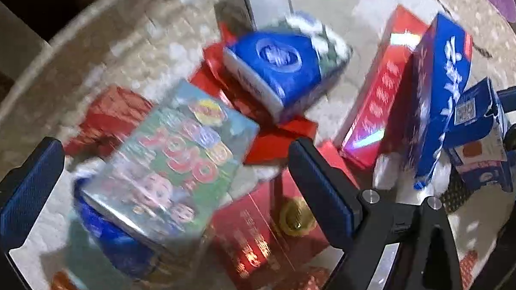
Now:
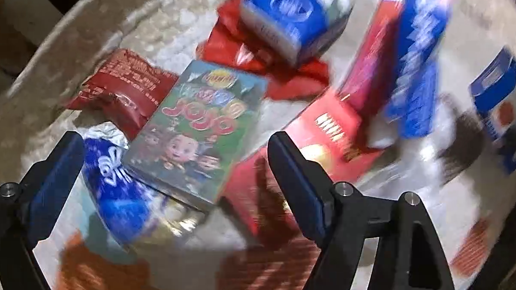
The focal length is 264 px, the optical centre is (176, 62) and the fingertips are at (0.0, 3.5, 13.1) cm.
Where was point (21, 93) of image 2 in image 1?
out of view
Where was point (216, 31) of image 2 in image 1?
[200, 73]
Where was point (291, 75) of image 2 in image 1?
[275, 133]
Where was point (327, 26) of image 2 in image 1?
[321, 76]
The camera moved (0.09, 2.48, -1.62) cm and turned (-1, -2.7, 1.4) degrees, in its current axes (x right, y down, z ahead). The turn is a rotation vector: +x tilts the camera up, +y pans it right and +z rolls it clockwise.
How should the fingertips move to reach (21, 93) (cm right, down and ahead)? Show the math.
Same point in image 1: out of view, so can't triangulate
Depth by eye ≈ 16.4 cm
Right of the camera ≈ -11.1 cm
Down from the camera ≈ 2.2 cm
Offset = (right, down, depth) - fingertips = (-11.1, 2.2, 16.4) - (0.0, 3.5, 13.1) = (-11.1, -1.3, 3.3) cm
Between the fingers? no
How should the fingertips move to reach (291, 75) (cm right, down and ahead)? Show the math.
Same point in image 1: (275, 133)
Lens distortion: too large to triangulate
Depth by eye ≈ 16.6 cm
Right of the camera ≈ 7.7 cm
Down from the camera ≈ 0.9 cm
Offset = (right, down, depth) - fingertips = (7.7, 0.9, 16.6) - (0.0, 3.5, 13.1) = (7.7, -2.6, 3.5) cm
Between the fingers? no
